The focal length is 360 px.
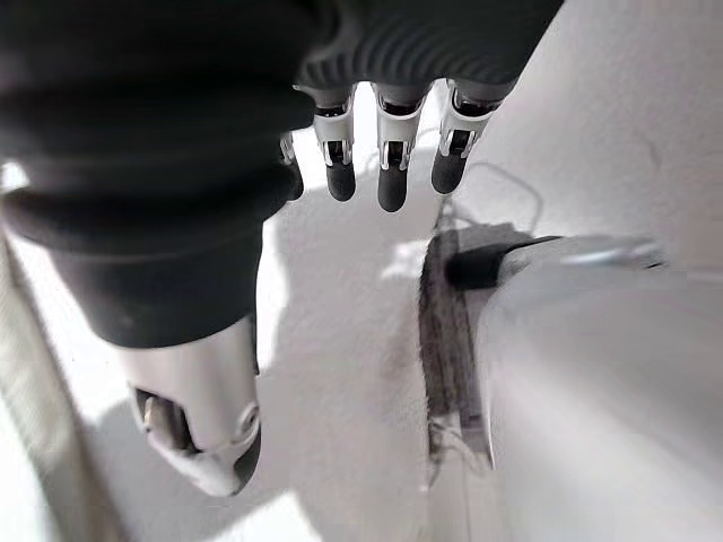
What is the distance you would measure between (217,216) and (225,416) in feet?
0.139

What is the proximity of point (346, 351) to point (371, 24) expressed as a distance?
0.347 meters

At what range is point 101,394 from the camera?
302 millimetres

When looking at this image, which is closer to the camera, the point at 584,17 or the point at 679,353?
the point at 679,353

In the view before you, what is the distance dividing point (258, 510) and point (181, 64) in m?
0.401

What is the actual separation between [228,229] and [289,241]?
30.5 cm

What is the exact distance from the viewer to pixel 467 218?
1.826ft

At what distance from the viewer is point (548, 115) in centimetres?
53.9

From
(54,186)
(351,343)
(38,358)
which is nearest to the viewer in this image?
(54,186)

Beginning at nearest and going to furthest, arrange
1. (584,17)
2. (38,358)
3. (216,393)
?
(216,393)
(38,358)
(584,17)

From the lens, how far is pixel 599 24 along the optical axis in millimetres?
525

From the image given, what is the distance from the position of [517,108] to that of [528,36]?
56.1 centimetres

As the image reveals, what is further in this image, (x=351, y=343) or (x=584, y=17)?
(x=584, y=17)

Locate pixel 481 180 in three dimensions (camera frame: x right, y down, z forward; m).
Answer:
(0.211, -0.166, 0.549)

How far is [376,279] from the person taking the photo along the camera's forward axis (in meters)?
0.401

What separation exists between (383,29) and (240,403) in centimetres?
7.7

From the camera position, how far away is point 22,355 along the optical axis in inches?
10.87

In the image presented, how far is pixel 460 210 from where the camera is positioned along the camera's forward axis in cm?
55.5

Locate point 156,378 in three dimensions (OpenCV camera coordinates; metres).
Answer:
(-0.035, 0.017, 0.067)

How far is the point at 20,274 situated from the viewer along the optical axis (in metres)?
0.283

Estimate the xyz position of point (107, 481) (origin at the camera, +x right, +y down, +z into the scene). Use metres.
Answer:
(-0.201, 0.165, 0.304)

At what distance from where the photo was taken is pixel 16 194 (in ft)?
0.170

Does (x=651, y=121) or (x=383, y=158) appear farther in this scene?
(x=651, y=121)
